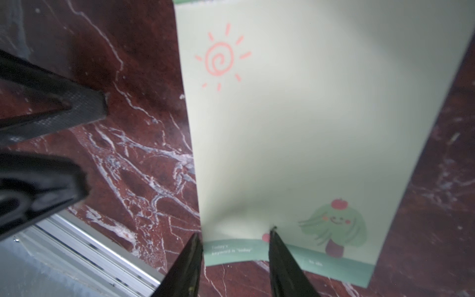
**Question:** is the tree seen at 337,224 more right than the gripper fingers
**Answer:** Yep

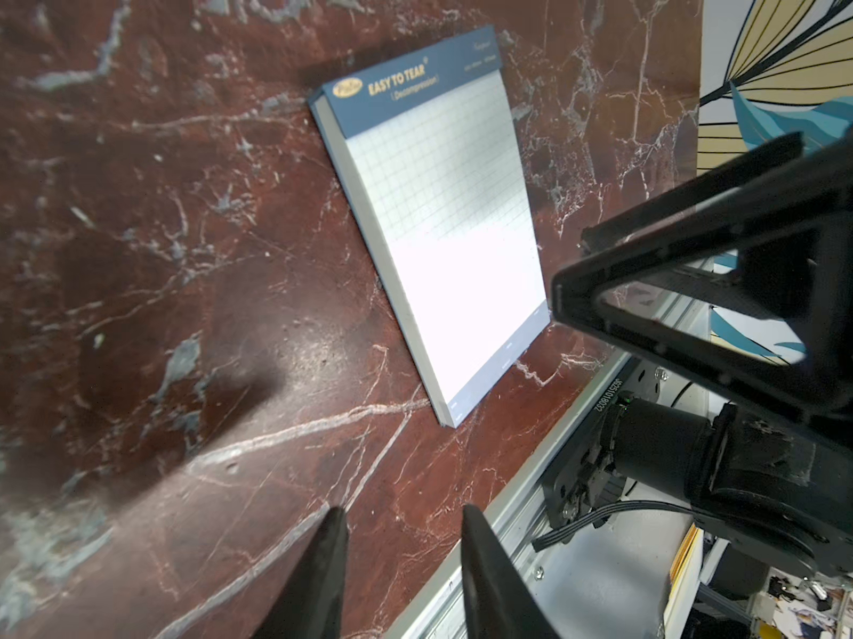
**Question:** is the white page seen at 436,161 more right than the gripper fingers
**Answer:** Yep

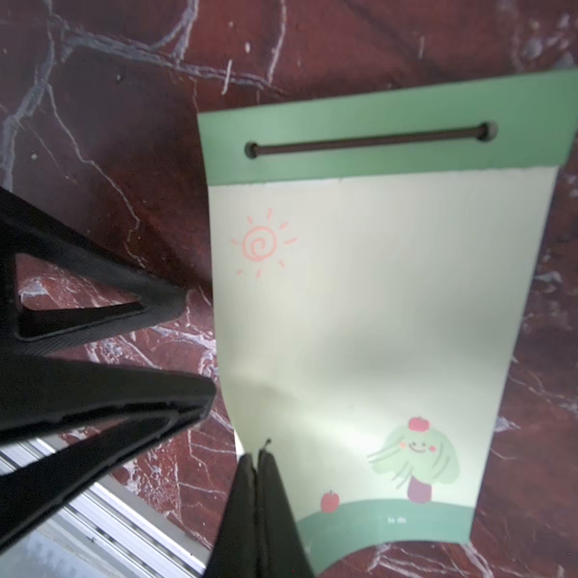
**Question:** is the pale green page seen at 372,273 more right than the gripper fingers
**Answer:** Yep

